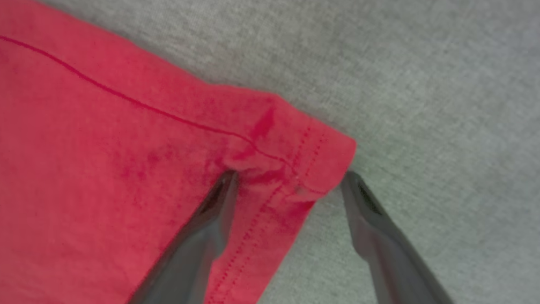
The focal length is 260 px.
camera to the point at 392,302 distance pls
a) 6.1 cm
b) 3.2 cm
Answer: a
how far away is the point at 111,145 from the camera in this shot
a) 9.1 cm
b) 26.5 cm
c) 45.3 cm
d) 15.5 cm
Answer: a
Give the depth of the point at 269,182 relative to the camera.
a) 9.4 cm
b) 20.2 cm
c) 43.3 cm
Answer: a
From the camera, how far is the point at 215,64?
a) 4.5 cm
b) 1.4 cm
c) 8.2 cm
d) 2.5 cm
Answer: c
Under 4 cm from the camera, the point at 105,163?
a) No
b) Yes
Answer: a
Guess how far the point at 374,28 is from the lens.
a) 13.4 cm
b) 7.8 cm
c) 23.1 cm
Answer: b
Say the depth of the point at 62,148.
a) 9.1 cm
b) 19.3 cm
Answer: a
